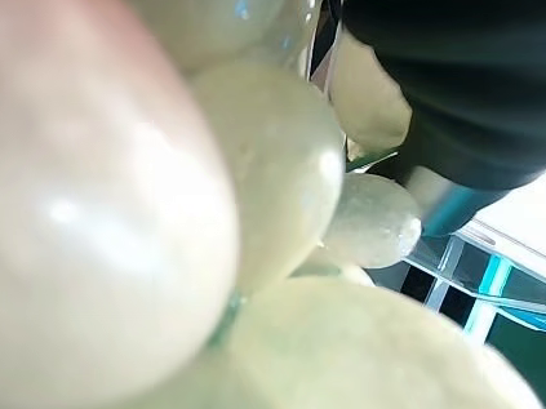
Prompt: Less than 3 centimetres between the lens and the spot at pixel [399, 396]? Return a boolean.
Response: false

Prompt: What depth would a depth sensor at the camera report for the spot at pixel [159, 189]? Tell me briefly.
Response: The camera is separated from the spot at pixel [159, 189] by 7.2 centimetres.

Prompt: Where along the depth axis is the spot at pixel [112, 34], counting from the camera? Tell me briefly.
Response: Looking through the camera, the spot at pixel [112, 34] is about 7.6 centimetres away.

